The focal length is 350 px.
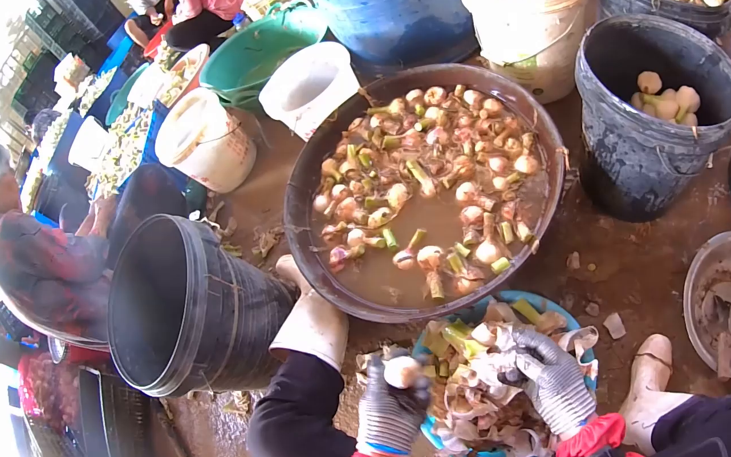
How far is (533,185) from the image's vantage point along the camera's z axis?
63.3 centimetres

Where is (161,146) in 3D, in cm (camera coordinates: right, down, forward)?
(-72.1, -25.6, 105.4)

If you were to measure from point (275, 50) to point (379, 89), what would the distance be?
0.811 metres

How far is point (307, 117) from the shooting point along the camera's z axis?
878mm

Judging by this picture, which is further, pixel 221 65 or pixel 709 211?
pixel 221 65

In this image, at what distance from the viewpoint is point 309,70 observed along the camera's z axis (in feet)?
3.332

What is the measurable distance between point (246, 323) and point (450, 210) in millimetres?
470

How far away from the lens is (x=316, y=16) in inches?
51.58

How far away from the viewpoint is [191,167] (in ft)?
3.549

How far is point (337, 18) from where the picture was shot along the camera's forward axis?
2.909ft

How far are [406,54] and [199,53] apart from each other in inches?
51.44

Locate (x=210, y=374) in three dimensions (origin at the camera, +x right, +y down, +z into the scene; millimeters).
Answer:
(-303, 272, 584)

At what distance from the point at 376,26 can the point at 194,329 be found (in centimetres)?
85.8

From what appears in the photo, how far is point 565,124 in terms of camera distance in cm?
104.9

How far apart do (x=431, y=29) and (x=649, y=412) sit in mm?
1056

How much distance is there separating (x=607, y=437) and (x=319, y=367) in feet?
1.596

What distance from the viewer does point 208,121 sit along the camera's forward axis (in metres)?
1.012

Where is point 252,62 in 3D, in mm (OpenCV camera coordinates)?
(-530, -705, 1386)

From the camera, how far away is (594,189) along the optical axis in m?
0.653
